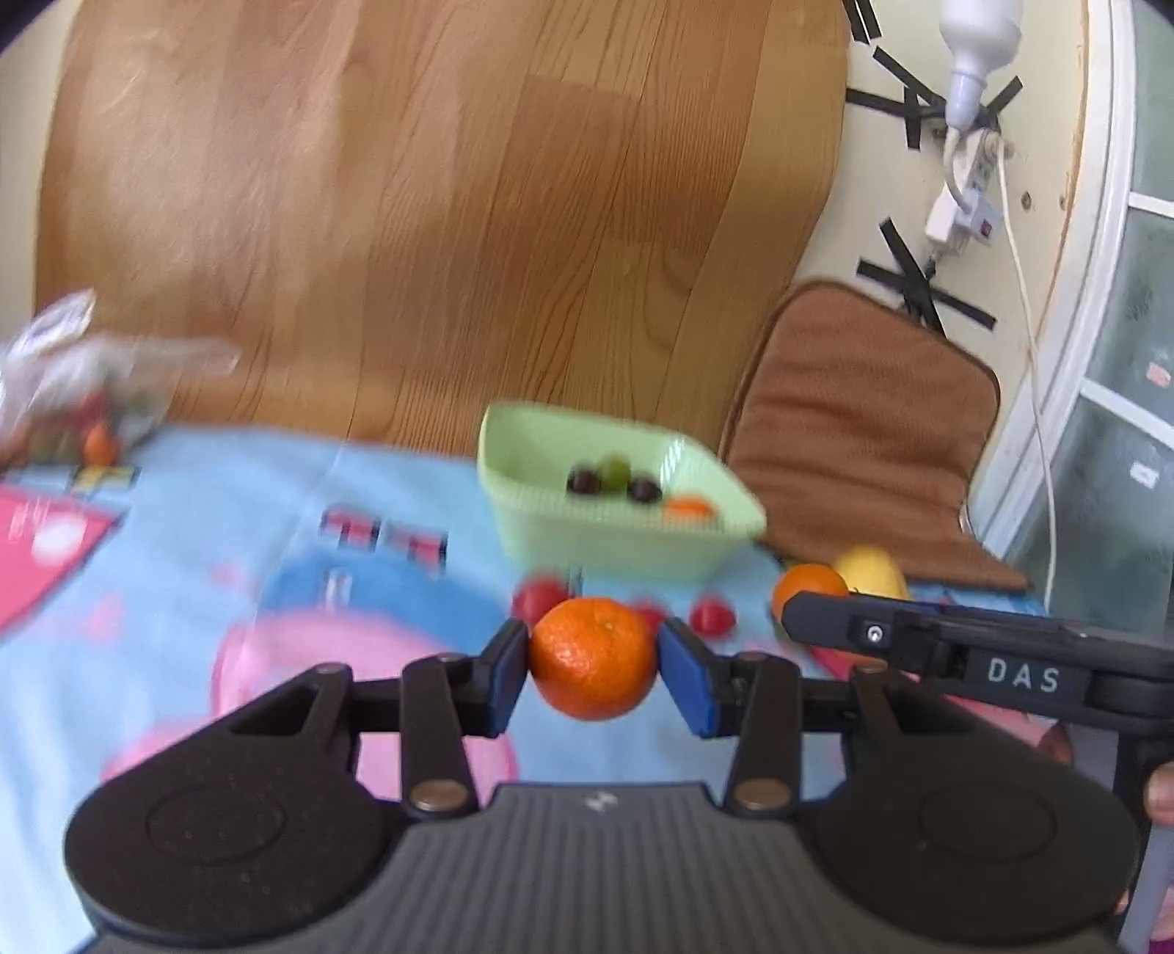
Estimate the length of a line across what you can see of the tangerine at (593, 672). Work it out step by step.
True span: about 3.3 cm
Opposite edges: (593, 597), (593, 721)
Apparent span = 721 - 597 = 124 px
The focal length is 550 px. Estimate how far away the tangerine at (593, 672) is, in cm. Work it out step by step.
Distance = focal length * true span / apparent span = 550 * 3.3 / 124 = 14.6 cm
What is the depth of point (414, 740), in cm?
7.1
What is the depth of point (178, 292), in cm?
34.9
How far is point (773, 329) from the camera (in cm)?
46.5
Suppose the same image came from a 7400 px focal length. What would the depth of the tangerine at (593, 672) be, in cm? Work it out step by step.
Distance = focal length * true span / apparent span = 7400 * 3.3 / 124 = 196.9 cm
